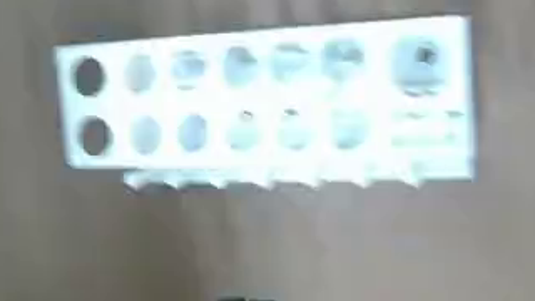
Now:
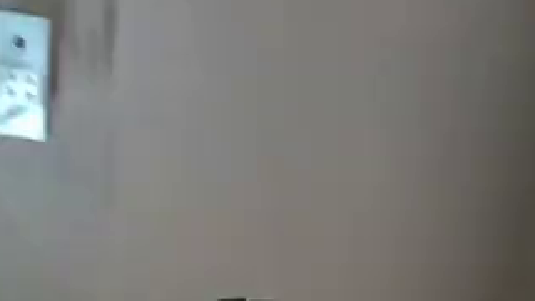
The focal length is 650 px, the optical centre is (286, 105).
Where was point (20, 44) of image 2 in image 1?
[428, 56]
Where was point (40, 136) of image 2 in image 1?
[465, 169]
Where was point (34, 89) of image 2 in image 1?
[453, 110]
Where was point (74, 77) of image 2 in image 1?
[501, 88]
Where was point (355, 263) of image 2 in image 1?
out of view
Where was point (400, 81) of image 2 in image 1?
out of view
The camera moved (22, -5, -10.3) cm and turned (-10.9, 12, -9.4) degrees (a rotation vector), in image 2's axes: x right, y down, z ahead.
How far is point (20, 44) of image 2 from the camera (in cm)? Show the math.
In image 1: (428, 56)
Lens distortion: small
Corrected for the turn = (428, 56) rotated by (10.9, -12, 9.4) degrees = (308, -56)
Shift in x = 308 - 20 = 288 px
Pixels from centre = 308 - 286 = 22 px
Depth = (focal length * move right - pixels from centre * move ahead) / shift = (650 * 22 - 22 * (-10.3)) / 288 = (14300 - (-226.6)) / 288 = 14526.6 / 288 = 50.4 cm
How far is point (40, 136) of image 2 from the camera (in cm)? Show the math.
In image 1: (465, 169)
Lens distortion: small
Corrected for the turn = (465, 169) rotated by (10.9, -12, 9.4) degrees = (322, 61)
Shift in x = 322 - 40 = 282 px
Pixels from centre = 322 - 286 = 36 px
Depth = (focal length * move right - pixels from centre * move ahead) / shift = (650 * 22 - 36 * (-10.3)) / 282 = (14300 - (-370.8)) / 282 = 14670.8 / 282 = 52.0 cm
